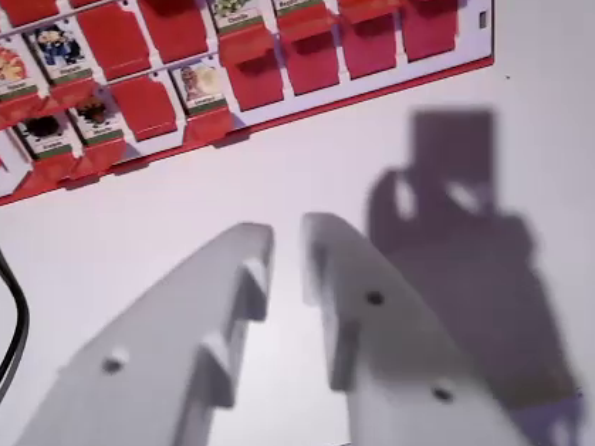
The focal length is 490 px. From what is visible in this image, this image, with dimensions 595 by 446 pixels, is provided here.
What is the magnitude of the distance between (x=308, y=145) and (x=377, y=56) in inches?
2.42

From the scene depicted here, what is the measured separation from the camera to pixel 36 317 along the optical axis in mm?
284

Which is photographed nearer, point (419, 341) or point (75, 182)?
point (419, 341)

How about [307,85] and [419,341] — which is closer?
[419,341]

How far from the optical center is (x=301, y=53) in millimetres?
252

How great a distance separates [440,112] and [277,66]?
9.7 cm

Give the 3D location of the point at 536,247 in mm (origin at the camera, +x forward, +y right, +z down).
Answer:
(276, 124, 12)

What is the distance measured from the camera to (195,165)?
0.287 meters

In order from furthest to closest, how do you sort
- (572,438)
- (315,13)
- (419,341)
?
(572,438), (315,13), (419,341)

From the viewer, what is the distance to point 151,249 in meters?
0.285

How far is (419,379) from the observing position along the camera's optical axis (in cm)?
6.5

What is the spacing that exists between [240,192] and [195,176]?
0.029m

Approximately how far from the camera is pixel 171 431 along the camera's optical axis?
0.056 metres

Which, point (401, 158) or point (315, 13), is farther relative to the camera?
point (401, 158)

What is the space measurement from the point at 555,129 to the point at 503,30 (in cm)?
6.3

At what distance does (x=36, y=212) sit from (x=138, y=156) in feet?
0.249

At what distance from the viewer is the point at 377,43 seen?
0.256 meters

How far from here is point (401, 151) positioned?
282 mm

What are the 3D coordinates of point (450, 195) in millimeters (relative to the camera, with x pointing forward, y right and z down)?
(280, 83, -16)

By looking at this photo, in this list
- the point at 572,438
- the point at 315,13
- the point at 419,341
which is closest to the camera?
the point at 419,341

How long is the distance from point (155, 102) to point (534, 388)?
0.245 m

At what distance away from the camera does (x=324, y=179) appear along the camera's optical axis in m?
0.283

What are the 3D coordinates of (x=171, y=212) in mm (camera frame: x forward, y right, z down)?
(285, -75, -6)
